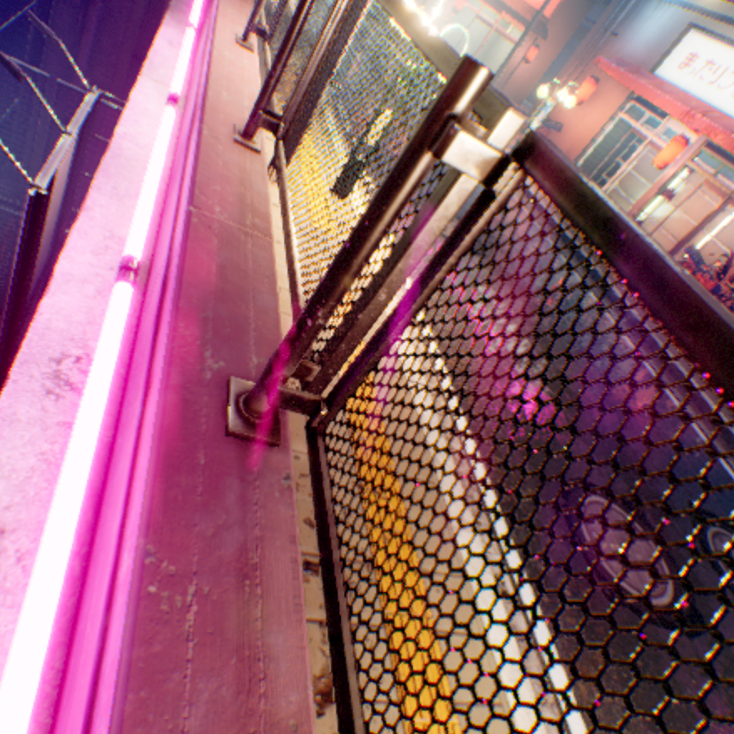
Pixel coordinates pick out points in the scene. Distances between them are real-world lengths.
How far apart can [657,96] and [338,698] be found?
19.1 metres

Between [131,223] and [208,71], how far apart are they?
165 centimetres

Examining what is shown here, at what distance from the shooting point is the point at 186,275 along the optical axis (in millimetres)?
2280

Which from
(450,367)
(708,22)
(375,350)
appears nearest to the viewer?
(375,350)

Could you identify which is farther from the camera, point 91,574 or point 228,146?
point 228,146

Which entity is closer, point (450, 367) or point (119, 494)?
point (119, 494)

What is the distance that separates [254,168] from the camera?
11.3 feet

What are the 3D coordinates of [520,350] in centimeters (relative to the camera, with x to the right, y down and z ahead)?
(192, -23, 699)

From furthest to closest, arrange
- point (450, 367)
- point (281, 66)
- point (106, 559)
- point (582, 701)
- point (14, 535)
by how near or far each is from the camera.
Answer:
point (450, 367) → point (582, 701) → point (281, 66) → point (14, 535) → point (106, 559)

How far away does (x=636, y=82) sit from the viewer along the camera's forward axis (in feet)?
55.3

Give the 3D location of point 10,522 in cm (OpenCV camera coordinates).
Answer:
(-136, 59, 195)

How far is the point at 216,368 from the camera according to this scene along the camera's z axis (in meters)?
1.99

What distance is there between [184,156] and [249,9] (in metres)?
4.36

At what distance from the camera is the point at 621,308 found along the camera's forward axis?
983 mm

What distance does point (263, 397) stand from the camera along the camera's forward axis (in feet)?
5.98

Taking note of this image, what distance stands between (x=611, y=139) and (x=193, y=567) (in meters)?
21.8

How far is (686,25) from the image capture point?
17.1 meters

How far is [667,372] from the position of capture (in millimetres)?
9659

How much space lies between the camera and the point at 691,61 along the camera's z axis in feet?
55.4

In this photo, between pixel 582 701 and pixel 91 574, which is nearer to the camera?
pixel 91 574

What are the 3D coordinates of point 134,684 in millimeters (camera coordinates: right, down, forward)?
(-525, 709, 1177)

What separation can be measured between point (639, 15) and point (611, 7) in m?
1.81

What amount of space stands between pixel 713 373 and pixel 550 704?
334 centimetres
